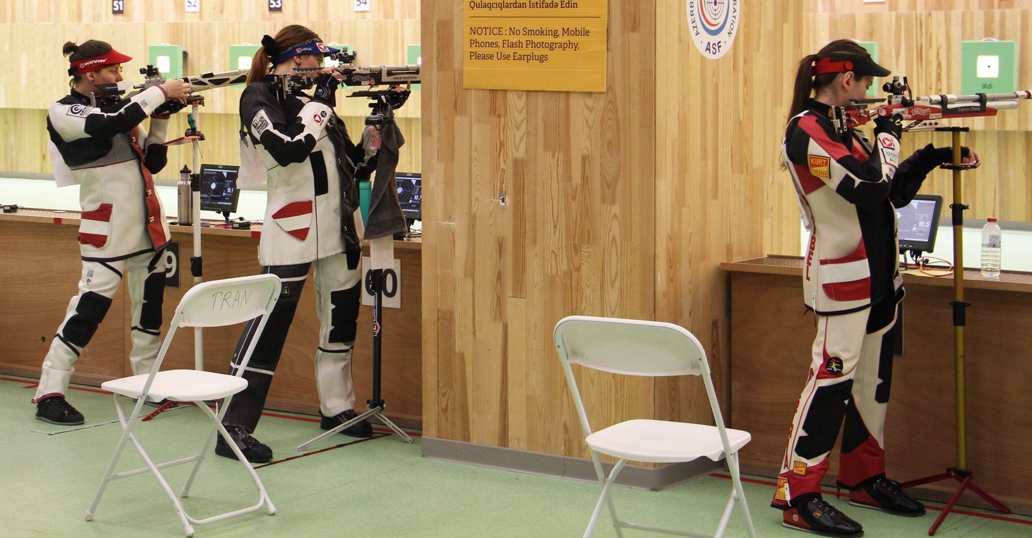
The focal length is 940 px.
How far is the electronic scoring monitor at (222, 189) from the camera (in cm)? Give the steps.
Opposite edges: (219, 164), (219, 213)
Real size ≈ 27.2 cm
Size in pixels = 213 - 164 = 49 px
Distance from the camera = focal length · real size / size in pixels = 940 · 27.2 / 49 = 521.8 cm
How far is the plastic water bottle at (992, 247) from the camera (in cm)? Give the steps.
Opposite edges: (991, 217), (990, 277)
Real size ≈ 21.9 cm
Size in pixels = √((991 - 990)² + (277 - 217)²) = 60 px
Distance from the camera = focal length · real size / size in pixels = 940 · 21.9 / 60 = 343.1 cm
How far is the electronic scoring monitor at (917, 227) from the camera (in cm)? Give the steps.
Opposite edges: (919, 194), (919, 251)
Real size ≈ 22.1 cm
Size in pixels = 251 - 194 = 57 px
Distance from the camera = focal length · real size / size in pixels = 940 · 22.1 / 57 = 364.5 cm
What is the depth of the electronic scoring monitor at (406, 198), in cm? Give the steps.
Opposite edges: (408, 172), (408, 219)
Real size ≈ 24.6 cm
Size in pixels = 219 - 172 = 47 px
Distance from the camera = focal length · real size / size in pixels = 940 · 24.6 / 47 = 492.0 cm
